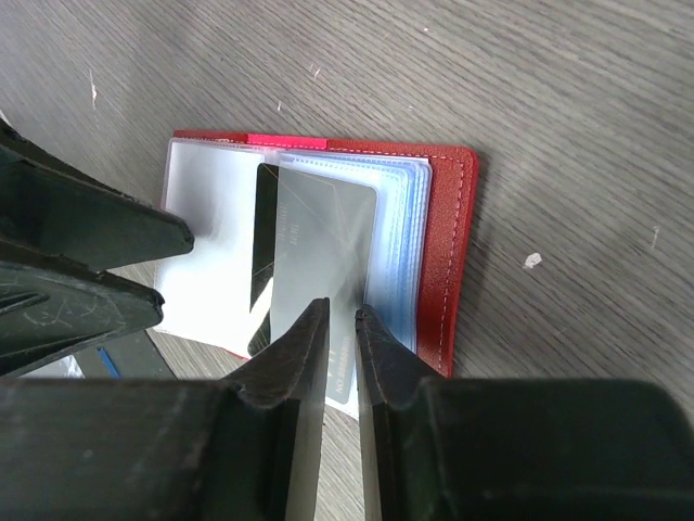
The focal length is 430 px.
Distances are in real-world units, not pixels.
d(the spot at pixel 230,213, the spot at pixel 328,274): 5.9 centimeters.
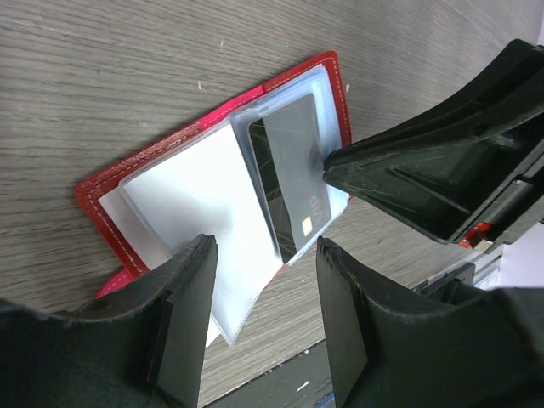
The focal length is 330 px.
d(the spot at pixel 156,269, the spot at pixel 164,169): 5.1 centimeters.
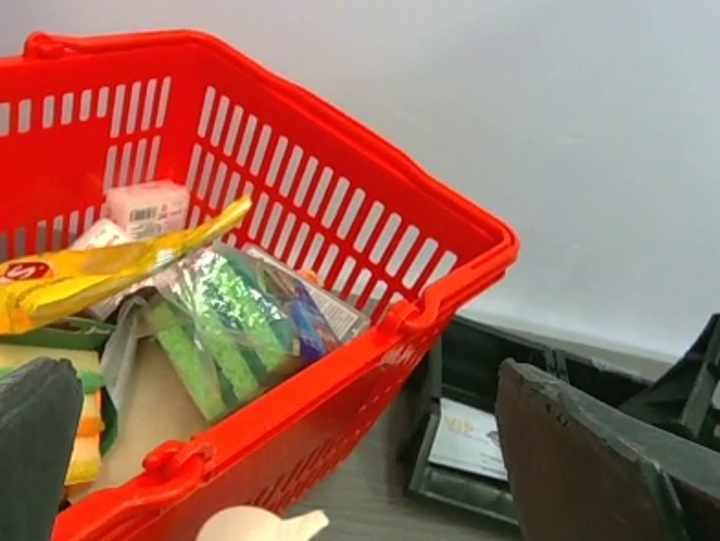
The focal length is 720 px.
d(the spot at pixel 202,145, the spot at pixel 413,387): 29.1 centimeters.
